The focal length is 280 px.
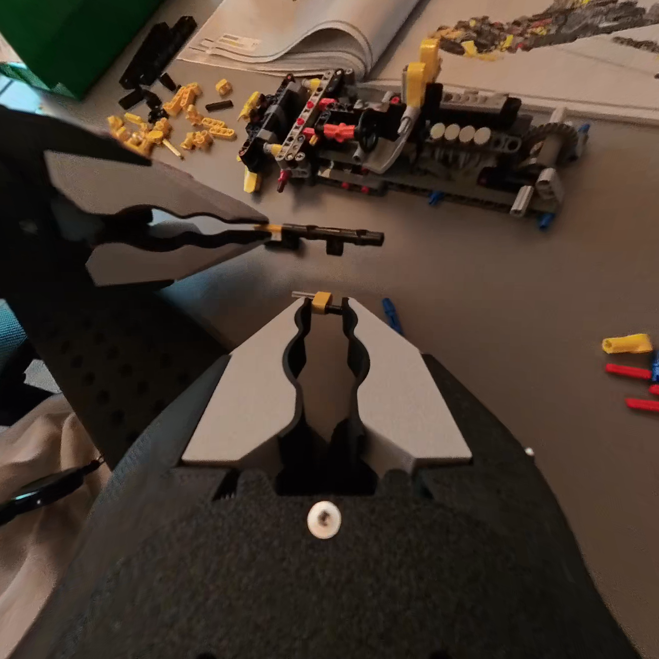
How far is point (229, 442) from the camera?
67mm

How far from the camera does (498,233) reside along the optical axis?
6.66 inches

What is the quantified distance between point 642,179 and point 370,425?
216 mm

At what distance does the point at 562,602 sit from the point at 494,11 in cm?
35.1

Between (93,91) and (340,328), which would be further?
(93,91)

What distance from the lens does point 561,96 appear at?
18.2cm

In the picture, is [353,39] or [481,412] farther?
[353,39]

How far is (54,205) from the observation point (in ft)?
0.442

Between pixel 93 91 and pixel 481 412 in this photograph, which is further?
pixel 93 91

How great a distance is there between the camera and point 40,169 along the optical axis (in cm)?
12.3

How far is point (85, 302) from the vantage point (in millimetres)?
158

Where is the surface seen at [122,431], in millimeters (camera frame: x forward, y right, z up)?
(176, -132, -65)

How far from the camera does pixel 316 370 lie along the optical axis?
0.175 metres

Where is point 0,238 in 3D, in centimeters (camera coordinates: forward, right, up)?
(12.8, -15.2, 4.2)

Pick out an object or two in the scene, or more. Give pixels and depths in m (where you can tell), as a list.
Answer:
- pin (335, 309): 0.141 m
- chassis (392, 142)
- black axle assembly (331, 237): 0.155 m

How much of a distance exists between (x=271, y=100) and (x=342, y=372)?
0.226 metres

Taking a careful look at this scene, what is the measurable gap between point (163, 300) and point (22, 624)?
181 millimetres

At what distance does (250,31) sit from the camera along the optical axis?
0.308 m
